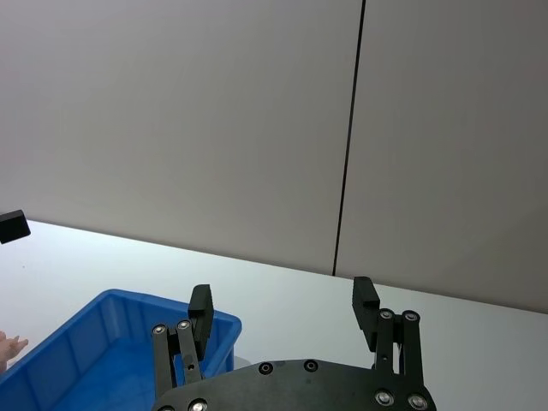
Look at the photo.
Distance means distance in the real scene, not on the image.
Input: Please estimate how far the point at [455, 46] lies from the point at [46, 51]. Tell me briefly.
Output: My estimate is 0.622 m.
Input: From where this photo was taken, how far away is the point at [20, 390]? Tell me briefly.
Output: About 0.303 m from the camera.
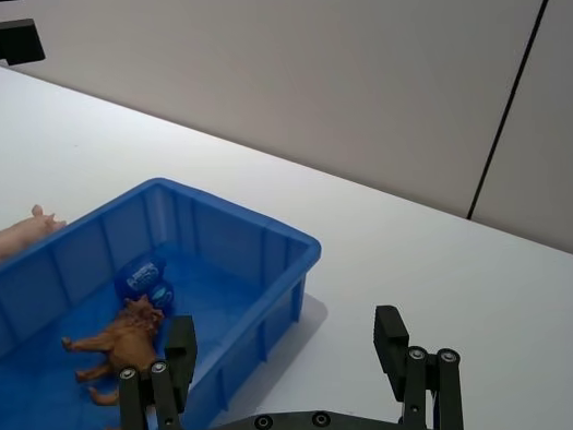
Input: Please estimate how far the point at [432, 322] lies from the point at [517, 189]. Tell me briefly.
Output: My estimate is 0.191 m.
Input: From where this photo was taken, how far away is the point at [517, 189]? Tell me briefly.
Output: About 0.456 m from the camera.
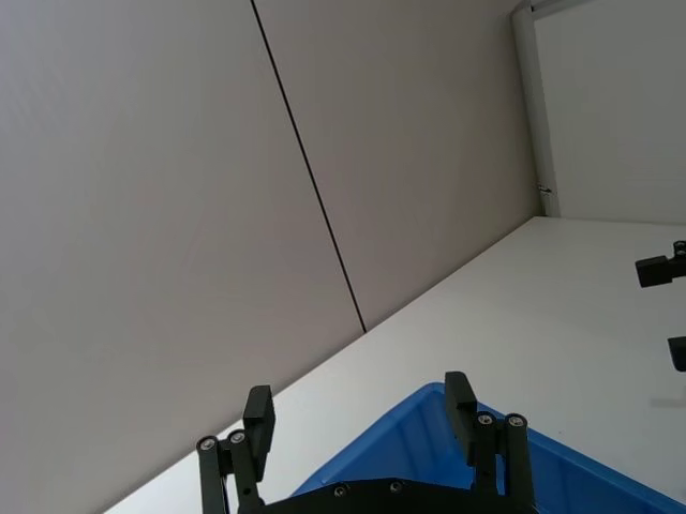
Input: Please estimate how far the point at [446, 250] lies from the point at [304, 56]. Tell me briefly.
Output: My estimate is 0.358 m.
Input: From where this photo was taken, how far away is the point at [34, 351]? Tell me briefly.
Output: About 0.383 m from the camera.
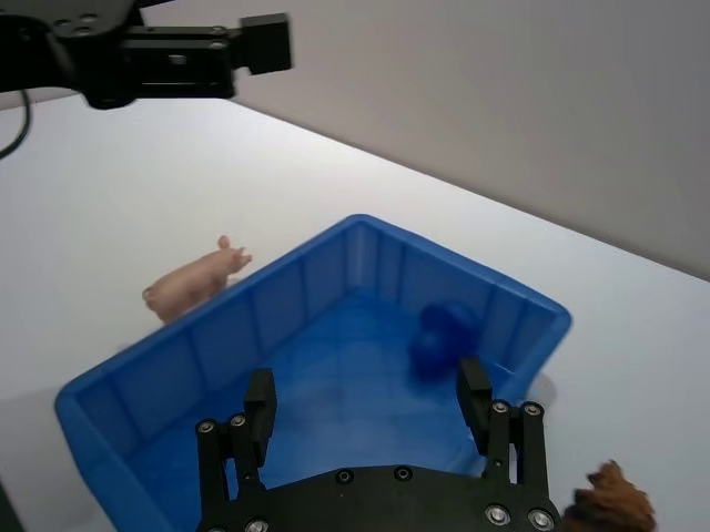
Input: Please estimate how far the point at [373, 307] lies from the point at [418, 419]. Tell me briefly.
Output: My estimate is 0.105 m.
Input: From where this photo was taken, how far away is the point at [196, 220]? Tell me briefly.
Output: About 0.478 m from the camera.
